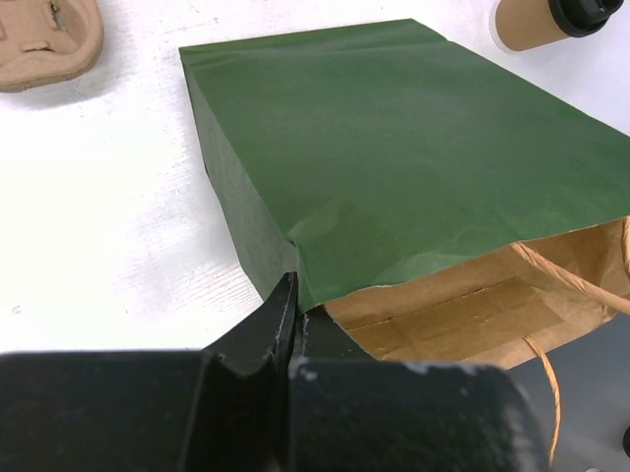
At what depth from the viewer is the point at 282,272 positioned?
0.501 feet

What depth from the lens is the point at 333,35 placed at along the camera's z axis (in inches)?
14.04

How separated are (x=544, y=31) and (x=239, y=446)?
1.603ft

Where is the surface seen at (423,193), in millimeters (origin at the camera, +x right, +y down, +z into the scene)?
(47, -20, 165)

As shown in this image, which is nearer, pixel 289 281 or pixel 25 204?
pixel 289 281

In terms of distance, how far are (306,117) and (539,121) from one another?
0.134 meters

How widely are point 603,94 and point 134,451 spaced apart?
0.686 m

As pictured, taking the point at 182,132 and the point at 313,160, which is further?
the point at 182,132

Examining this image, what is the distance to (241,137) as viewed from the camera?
0.206 metres

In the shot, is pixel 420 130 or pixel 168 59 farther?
pixel 168 59

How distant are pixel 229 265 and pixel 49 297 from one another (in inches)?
6.04

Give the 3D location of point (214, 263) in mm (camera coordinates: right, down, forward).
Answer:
(-94, 22, 370)

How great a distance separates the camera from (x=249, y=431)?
0.183 ft

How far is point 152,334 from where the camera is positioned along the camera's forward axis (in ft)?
1.169

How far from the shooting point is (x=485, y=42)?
453mm

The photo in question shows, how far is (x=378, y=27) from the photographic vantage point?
14.59 inches

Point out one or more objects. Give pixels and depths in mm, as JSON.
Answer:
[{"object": "pulp carrier", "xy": [44, 39], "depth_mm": 289}]

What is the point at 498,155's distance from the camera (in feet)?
0.633
